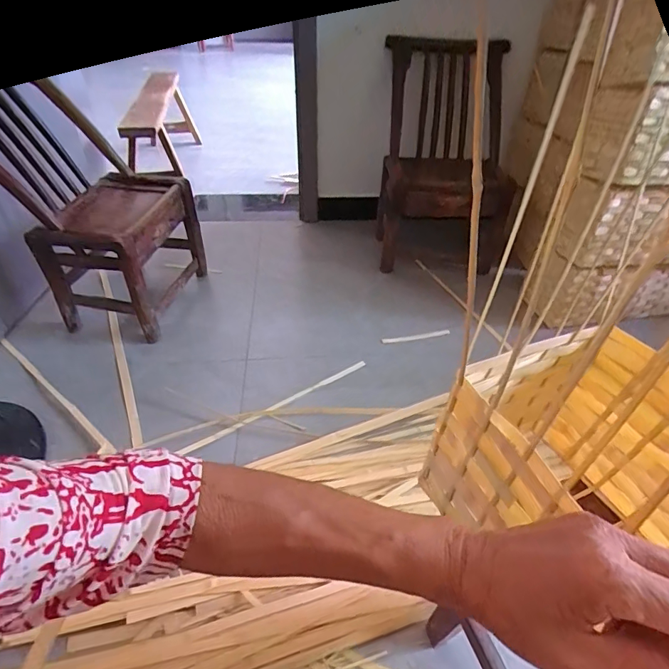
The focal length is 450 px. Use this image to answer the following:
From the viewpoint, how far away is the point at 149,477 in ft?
0.927

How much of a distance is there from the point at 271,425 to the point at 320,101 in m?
0.992

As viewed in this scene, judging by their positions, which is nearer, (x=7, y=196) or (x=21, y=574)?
(x=21, y=574)

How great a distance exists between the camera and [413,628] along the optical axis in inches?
28.13

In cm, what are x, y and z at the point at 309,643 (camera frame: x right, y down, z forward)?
(-3.8, 47.5, 68.6)

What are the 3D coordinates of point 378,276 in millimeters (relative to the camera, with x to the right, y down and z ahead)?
(154, -201, 1546)

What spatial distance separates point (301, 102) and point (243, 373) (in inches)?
31.96

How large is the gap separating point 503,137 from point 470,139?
5.56 inches

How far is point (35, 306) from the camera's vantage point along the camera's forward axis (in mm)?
1321

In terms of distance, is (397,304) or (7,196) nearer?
(7,196)

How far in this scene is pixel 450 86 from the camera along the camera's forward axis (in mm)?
1402

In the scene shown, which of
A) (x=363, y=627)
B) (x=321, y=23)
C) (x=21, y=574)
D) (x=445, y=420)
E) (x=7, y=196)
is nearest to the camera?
(x=21, y=574)

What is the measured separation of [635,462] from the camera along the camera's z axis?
459 millimetres

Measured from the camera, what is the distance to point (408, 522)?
291mm

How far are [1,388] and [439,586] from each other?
4.282ft

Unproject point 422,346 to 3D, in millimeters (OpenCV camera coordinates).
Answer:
(240, 34, 1217)

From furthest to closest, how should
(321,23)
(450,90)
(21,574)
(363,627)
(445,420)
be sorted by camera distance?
(450,90)
(321,23)
(363,627)
(445,420)
(21,574)

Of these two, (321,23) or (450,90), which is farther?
(450,90)

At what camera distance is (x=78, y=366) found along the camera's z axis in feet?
4.253

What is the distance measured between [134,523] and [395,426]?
78.6 cm

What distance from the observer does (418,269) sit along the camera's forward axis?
61.04 inches

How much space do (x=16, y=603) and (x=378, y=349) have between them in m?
1.043

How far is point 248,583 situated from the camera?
74.4 centimetres
